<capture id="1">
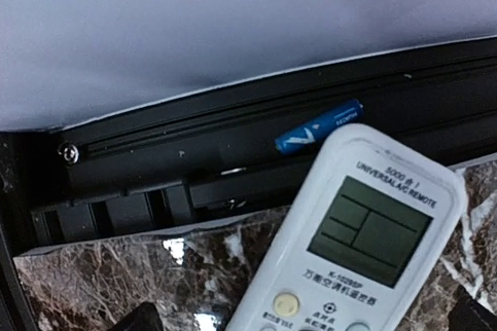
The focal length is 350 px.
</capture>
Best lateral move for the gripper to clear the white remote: left.
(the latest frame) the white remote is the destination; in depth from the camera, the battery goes closer
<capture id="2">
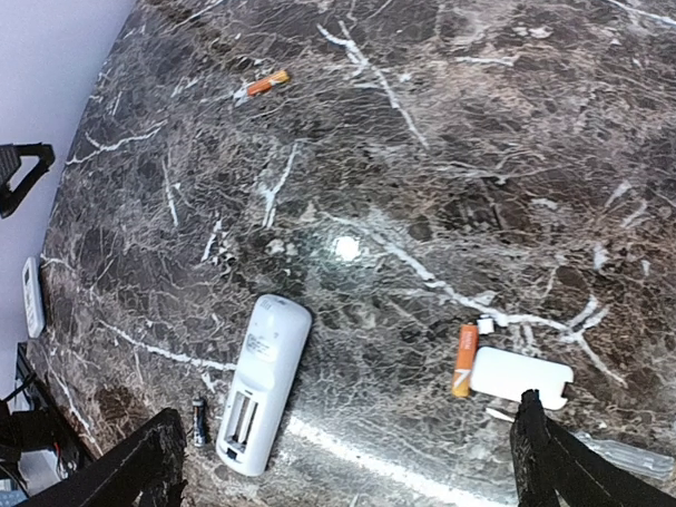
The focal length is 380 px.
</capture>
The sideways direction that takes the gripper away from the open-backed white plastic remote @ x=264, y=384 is right.
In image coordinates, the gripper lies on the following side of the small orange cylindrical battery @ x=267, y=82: right.
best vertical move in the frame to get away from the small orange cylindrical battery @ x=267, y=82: down
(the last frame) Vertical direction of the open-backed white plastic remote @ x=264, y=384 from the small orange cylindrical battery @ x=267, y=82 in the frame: down
